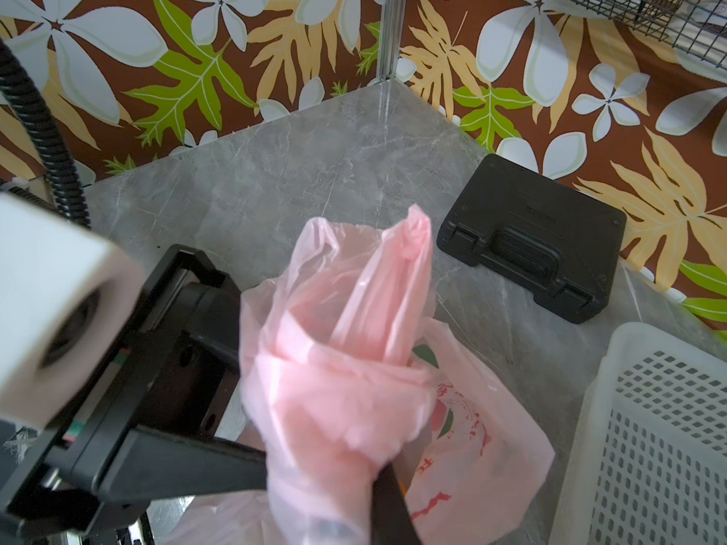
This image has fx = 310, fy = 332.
What's the distance from my viewpoint to pixel x=99, y=522? -> 106 millimeters
Which has the lower depth value, pixel x=669, y=460 or pixel x=473, y=90? -> pixel x=669, y=460
distance from camera to pixel x=718, y=369? -> 311 millimeters
What's the depth to pixel x=205, y=268? -> 143 millimeters
Say the depth of pixel x=69, y=76. -> 461 millimeters
What's the range from the camera to pixel x=151, y=314? -> 124 millimeters
Give an estimate of the distance between pixel x=205, y=268 and pixel x=99, y=522. -> 93 millimeters
Pixel x=473, y=90 and pixel x=718, y=369: distance? -> 561 millimeters
